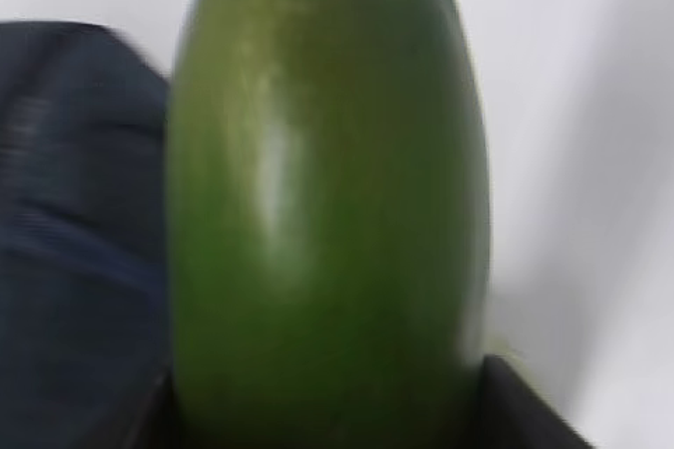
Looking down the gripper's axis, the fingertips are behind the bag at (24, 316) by 154 mm.
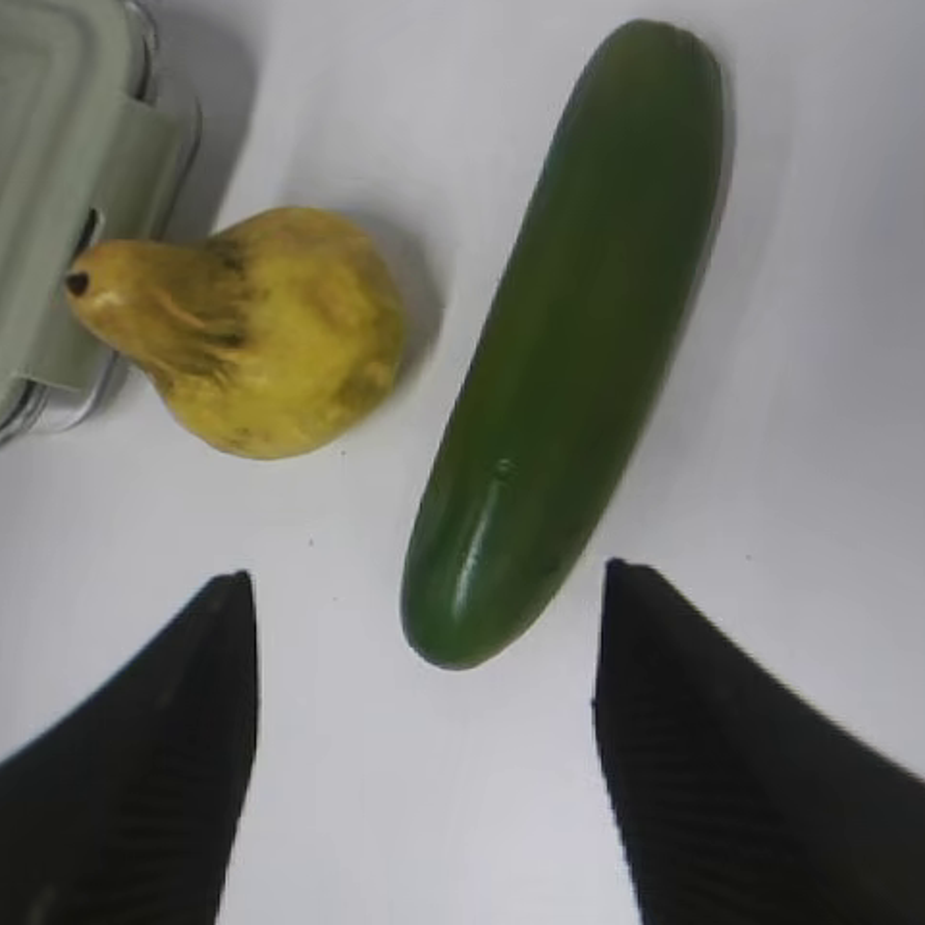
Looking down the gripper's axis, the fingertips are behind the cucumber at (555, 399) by 118 mm.
